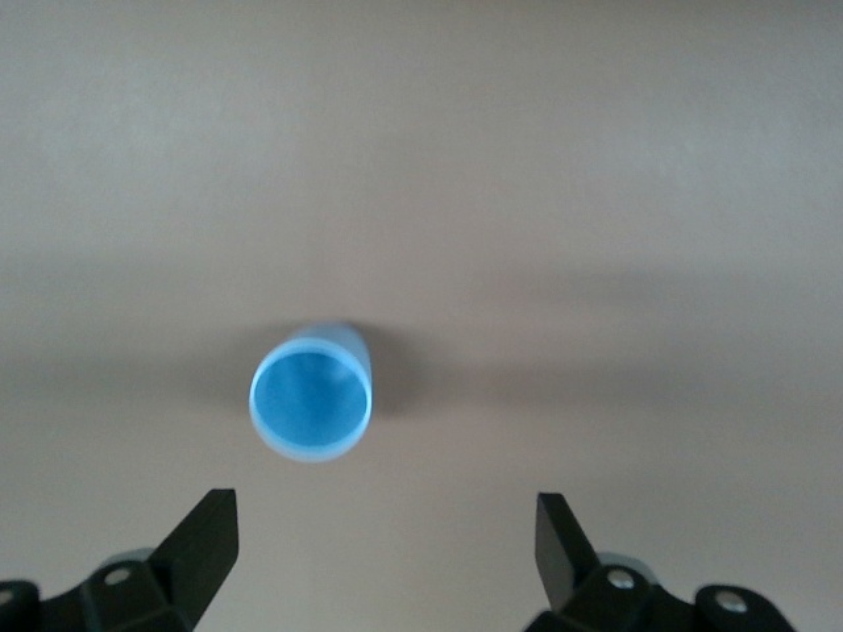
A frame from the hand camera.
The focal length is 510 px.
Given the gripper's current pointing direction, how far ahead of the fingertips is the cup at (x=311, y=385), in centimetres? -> about 26.0 centimetres
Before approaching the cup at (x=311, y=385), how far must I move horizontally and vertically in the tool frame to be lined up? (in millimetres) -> 81 millimetres left, then 26 millimetres down
